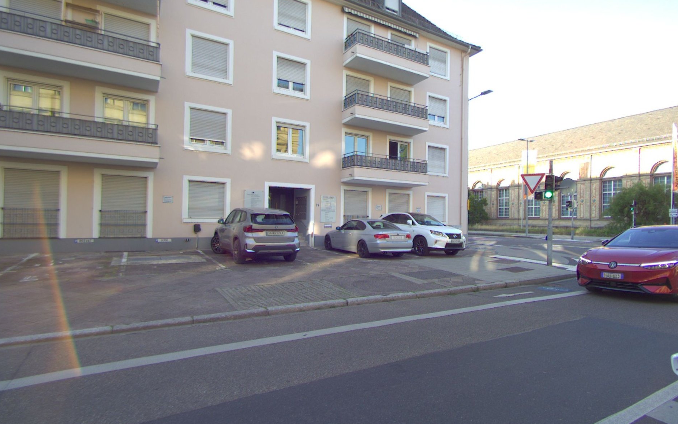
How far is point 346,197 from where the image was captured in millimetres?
17141

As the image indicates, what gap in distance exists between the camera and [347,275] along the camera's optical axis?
8.95 m

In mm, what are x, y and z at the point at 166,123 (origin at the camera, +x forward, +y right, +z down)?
(13187, -6331, -3129)

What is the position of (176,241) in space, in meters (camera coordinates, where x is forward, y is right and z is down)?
(13.36, -6.04, 1.07)

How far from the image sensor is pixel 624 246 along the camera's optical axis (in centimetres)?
785

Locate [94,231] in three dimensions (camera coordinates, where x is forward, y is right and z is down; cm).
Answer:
(1210, -825, 63)

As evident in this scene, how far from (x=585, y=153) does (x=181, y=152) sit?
1865 inches

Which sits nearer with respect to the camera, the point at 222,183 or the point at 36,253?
the point at 36,253

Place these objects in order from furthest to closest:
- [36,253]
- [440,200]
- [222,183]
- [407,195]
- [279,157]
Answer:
[440,200] → [407,195] → [279,157] → [222,183] → [36,253]

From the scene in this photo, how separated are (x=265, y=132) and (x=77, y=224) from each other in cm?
739

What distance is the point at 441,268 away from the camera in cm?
1038

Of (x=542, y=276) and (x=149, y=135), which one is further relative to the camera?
(x=149, y=135)

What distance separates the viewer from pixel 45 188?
37.8 feet

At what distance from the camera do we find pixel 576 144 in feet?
149

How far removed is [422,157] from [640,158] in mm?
34376

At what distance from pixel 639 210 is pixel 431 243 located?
35134mm

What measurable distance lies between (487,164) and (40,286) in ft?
191

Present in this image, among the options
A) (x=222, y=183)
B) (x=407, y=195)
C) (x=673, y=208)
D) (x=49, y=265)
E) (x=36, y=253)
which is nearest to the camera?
(x=49, y=265)

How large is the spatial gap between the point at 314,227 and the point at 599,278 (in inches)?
430

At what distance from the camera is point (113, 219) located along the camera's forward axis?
12.4 metres

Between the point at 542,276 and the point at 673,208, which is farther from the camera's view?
the point at 673,208

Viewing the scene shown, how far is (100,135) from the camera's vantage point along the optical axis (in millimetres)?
11287

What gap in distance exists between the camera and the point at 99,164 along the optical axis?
40.0ft
